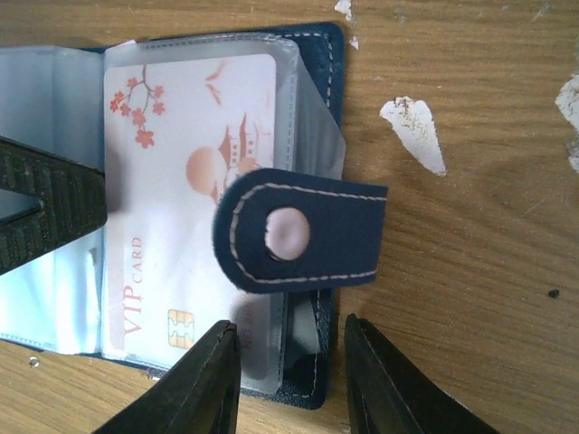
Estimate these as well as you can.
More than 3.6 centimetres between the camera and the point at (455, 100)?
Yes.
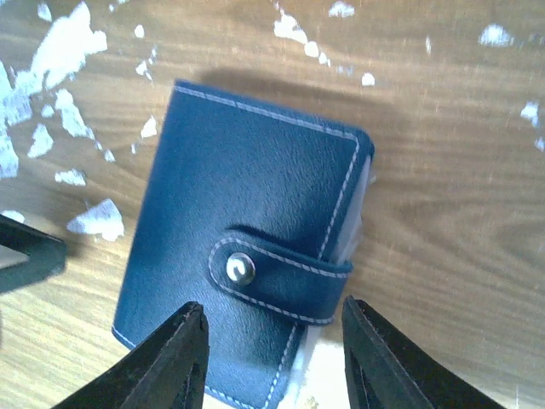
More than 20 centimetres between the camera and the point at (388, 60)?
No.
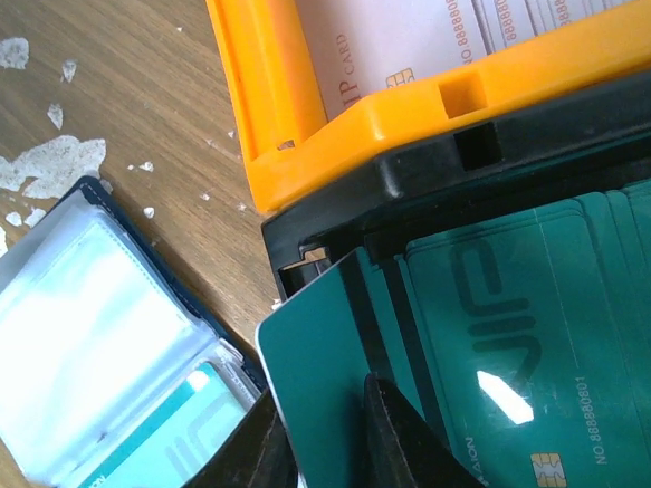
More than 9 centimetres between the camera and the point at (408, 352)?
Yes.
